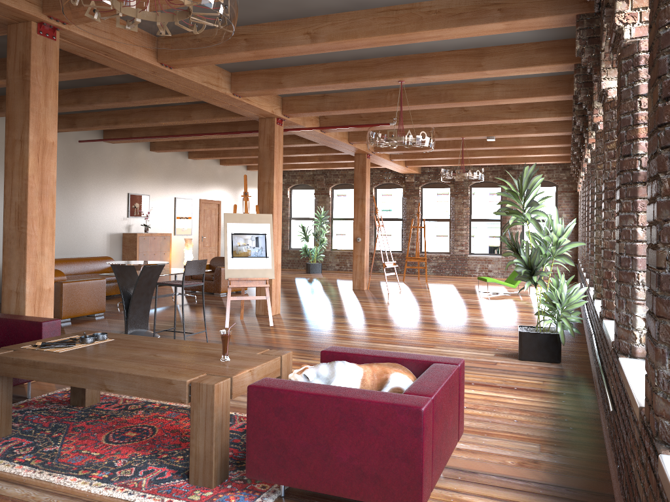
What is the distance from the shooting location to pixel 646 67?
3076mm

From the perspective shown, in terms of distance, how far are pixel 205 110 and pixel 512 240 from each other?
5541 millimetres

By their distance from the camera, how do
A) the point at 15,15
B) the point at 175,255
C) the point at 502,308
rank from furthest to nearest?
1. the point at 175,255
2. the point at 502,308
3. the point at 15,15

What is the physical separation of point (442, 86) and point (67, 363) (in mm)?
6198

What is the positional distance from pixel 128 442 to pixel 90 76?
4828 millimetres

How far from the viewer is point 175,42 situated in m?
3.15

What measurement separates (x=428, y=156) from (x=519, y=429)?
34.6 feet

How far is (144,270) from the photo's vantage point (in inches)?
267

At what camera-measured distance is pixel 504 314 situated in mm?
9603

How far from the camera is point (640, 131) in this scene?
3077 millimetres

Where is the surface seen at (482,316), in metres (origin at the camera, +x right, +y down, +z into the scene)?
(2.38, 1.48, 9.34)

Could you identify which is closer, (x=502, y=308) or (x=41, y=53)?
(x=41, y=53)

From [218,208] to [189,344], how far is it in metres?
12.6

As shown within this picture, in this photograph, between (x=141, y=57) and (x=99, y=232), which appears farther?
(x=99, y=232)

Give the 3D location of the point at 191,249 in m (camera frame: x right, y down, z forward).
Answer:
(-3.44, 0.60, 13.88)

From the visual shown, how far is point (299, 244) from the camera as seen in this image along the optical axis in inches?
755

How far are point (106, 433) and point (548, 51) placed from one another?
5458mm

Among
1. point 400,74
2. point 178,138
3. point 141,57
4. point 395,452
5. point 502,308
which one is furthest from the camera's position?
point 178,138

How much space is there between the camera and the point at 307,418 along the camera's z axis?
265 cm

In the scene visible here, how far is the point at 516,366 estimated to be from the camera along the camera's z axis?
585 centimetres

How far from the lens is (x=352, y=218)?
1849cm

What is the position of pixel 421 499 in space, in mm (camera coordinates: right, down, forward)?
(364, 1168, 2454)

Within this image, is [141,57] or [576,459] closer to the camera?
[576,459]
